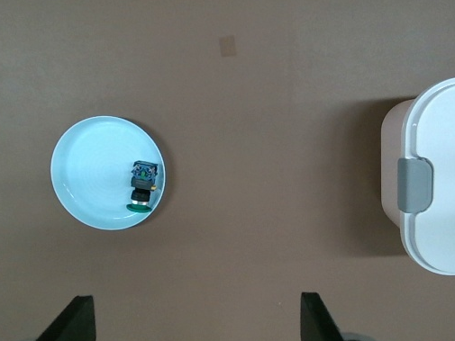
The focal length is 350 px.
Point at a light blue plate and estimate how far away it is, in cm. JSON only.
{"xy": [95, 155], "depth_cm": 56.9}
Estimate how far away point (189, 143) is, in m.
0.56
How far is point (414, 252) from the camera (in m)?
0.42
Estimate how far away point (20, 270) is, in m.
0.61
